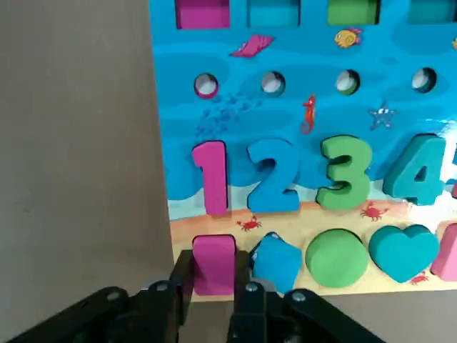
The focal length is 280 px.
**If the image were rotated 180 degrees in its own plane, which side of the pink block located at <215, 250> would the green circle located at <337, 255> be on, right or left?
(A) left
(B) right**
A

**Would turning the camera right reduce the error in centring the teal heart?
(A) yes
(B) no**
A

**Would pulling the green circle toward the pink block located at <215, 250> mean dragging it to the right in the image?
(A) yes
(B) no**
B

